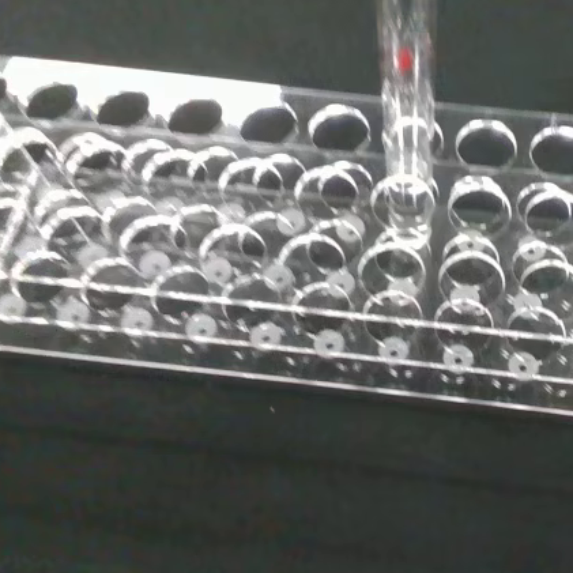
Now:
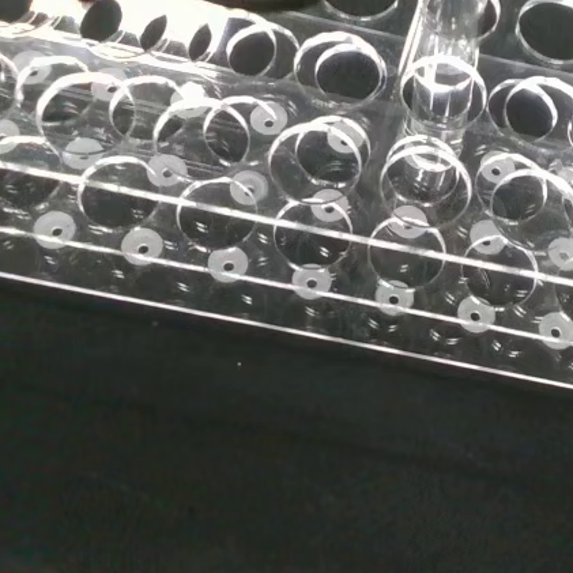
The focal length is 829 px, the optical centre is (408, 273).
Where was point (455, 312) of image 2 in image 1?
[441, 359]
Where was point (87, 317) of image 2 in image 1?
[165, 386]
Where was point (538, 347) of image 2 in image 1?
[511, 381]
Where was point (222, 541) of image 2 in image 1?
[276, 546]
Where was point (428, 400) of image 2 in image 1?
[425, 429]
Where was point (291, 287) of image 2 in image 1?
[313, 352]
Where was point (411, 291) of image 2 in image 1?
[407, 345]
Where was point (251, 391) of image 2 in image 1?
[290, 432]
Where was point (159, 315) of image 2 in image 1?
[218, 380]
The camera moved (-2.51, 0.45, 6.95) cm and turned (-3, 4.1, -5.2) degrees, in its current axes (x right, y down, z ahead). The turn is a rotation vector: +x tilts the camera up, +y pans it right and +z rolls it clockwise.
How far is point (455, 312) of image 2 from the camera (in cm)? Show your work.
Match in image 1: (441, 359)
Lens distortion: small
Without the rotation = (441, 359) rotated by (3, -4.1, 5.2) degrees = (376, 315)
Parallax in x = 376 − 455 = -79 px
Pixels from centre = 376 − 408 = -32 px
Depth = (focal length × move right − pixels from centre × move ahead) / parallax = (829 × (-2.51) − (-32) × 6.95) / (-79) = (-2080.79 − (-222.4)) / (-79) = -1858.39 / (-79) = 23.5 cm
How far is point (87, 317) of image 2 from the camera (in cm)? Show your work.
Match in image 1: (165, 386)
Lens distortion: small
Without the rotation = (165, 386) rotated by (3, -4.1, 5.2) degrees = (93, 319)
Parallax in x = 93 − 87 = 6 px, too small to triangulate
Estimated depth ≈ 22.7 cm
